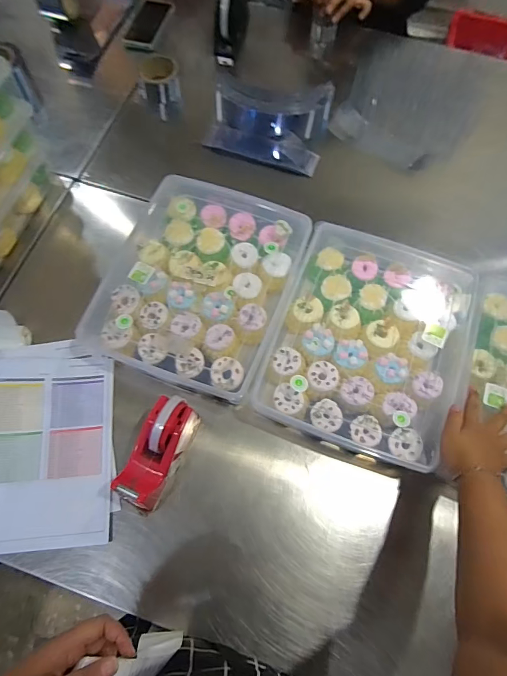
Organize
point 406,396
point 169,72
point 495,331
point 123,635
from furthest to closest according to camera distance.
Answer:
1. point 169,72
2. point 495,331
3. point 406,396
4. point 123,635

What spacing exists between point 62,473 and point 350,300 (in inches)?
21.31

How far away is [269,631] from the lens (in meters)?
0.465

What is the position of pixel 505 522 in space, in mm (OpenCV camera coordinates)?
(278, 207, 400)

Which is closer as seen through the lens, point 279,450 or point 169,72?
point 279,450

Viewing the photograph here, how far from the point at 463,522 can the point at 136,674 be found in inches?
15.37

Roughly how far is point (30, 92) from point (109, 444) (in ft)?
2.788

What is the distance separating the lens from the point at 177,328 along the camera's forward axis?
0.615 m

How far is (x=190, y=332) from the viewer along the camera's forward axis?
611mm

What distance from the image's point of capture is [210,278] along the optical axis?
2.082 ft

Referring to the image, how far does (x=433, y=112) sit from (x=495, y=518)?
83.0 cm

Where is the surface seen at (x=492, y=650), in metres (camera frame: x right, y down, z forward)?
(0.214, 0.281, 0.307)

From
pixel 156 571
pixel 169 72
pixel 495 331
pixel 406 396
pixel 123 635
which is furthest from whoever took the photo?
pixel 169 72

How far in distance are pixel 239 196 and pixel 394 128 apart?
412mm

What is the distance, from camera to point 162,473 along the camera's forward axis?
49.7cm

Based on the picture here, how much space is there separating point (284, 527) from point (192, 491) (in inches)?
5.80

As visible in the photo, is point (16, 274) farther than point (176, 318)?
Yes

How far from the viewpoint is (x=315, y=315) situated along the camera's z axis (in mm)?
638

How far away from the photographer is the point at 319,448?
58.7 cm

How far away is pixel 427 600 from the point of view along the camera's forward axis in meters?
0.485

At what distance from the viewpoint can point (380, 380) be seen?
0.605 m

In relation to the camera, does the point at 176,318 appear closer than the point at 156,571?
No

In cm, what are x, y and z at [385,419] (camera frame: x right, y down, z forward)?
(20.0, 12.9, 56.5)
